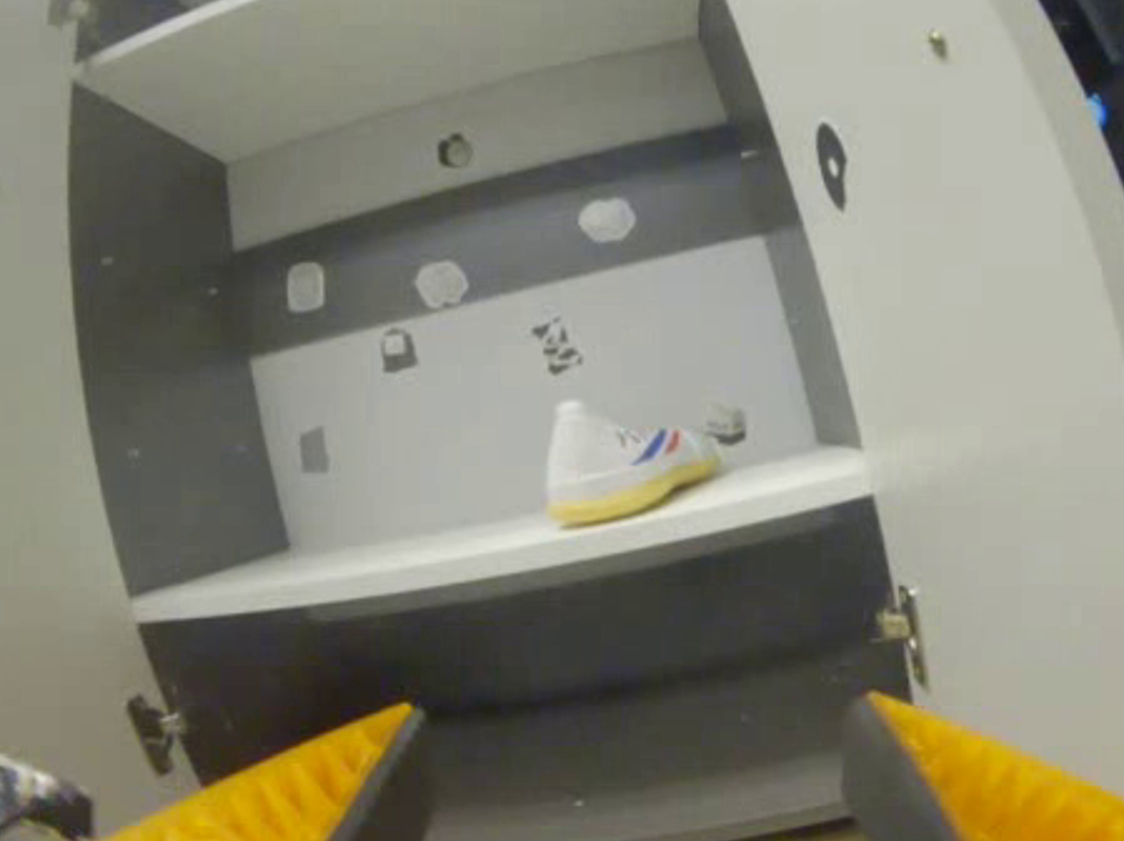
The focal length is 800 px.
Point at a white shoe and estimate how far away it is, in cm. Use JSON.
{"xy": [614, 469], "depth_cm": 44.7}
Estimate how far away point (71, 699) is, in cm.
34.4
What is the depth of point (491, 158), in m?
0.726
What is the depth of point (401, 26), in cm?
58.5
